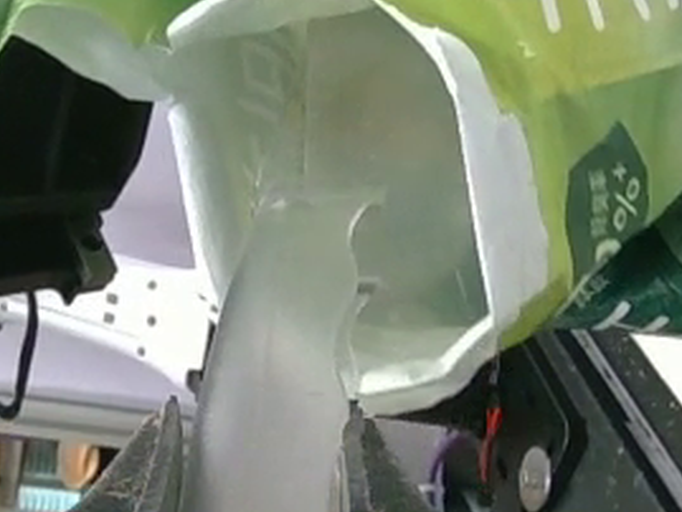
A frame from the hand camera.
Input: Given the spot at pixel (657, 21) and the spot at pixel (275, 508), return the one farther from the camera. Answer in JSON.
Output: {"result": "spot at pixel (657, 21)"}
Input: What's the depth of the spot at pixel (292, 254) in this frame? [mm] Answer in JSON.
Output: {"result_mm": 168}
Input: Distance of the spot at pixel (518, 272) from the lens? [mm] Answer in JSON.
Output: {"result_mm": 164}
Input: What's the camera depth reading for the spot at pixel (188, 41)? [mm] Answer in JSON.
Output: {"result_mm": 167}
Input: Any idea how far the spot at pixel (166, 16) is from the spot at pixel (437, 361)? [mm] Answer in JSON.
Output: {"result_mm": 87}
